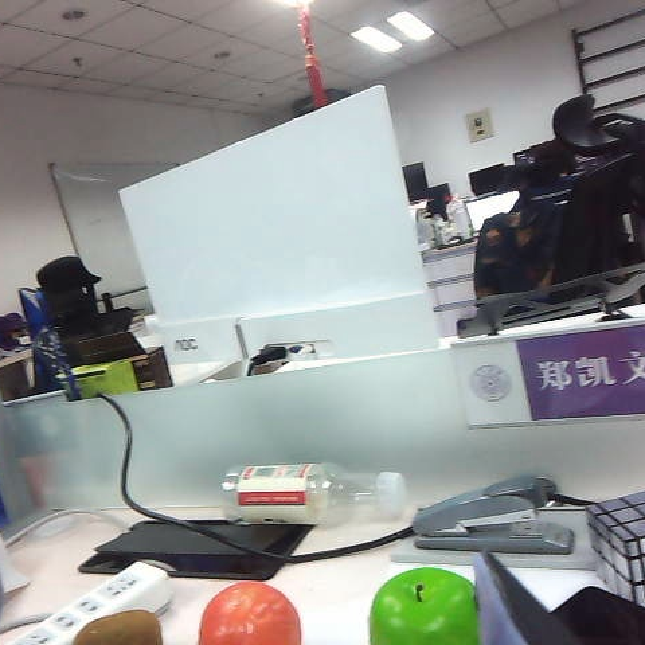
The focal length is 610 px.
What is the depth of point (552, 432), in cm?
57.3
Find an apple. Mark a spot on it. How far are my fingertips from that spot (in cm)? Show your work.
Where the fingertips would meet: pixel (234, 558), depth ≈ 9.6 cm
Apple: pixel (249, 614), depth ≈ 42.0 cm
Forward = object depth − fingertip depth = 42.0 − 9.6 = 32.4 cm
Right of the fingertips ≈ -2.0 cm
Down from the fingertips ≈ 16.4 cm
Straight-line distance = √(forward² + right² + down²) = √(32.4² + (-2.0)² + 16.4²) = 36.4 cm
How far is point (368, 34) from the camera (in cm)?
533.6
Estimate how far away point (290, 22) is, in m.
4.696
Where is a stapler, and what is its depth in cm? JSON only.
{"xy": [493, 518], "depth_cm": 53.0}
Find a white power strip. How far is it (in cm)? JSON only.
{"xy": [139, 587], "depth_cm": 56.5}
